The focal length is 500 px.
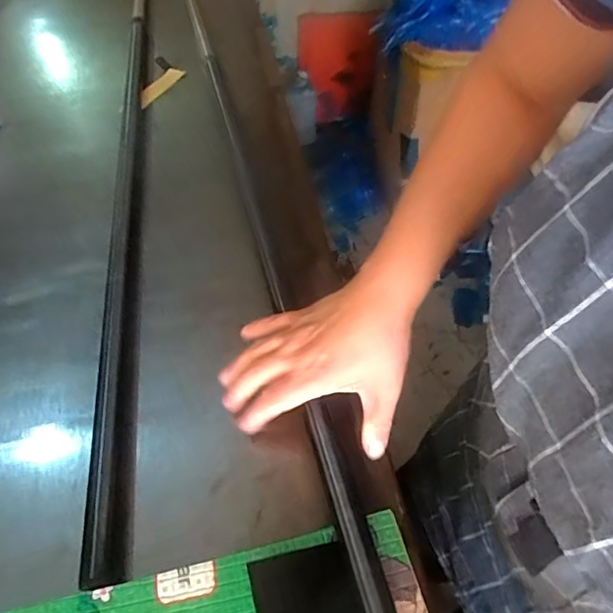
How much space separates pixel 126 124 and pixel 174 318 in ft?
0.976

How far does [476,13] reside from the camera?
3.941 ft

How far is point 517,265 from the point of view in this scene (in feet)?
0.723

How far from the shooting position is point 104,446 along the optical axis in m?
0.411

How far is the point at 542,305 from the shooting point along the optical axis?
0.209m

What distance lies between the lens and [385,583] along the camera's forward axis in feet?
1.117

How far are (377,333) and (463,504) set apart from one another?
0.689 feet

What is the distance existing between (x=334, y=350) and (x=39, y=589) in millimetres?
255

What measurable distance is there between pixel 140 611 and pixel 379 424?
19.5cm

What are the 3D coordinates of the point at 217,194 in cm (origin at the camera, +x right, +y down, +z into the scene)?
(-11.2, -14.2, 62.9)

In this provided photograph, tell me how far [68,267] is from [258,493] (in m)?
0.309

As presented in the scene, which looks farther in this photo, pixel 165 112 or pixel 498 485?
pixel 165 112

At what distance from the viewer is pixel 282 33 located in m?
1.456

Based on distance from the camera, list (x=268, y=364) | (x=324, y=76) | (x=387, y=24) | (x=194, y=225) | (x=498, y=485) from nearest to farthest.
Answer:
(x=498, y=485) < (x=268, y=364) < (x=194, y=225) < (x=387, y=24) < (x=324, y=76)

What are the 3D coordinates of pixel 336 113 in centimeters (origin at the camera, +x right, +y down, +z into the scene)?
(10.5, -67.7, 173.7)

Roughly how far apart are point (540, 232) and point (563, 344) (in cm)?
4.8

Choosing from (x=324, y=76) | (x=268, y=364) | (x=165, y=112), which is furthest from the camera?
(x=324, y=76)

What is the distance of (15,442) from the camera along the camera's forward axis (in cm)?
41.3

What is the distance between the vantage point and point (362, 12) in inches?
59.07

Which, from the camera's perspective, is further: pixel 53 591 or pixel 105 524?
pixel 105 524

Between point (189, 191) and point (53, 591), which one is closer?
point (53, 591)

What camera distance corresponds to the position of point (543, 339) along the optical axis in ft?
0.683

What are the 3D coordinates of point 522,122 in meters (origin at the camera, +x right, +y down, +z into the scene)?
(0.147, -0.126, 0.336)
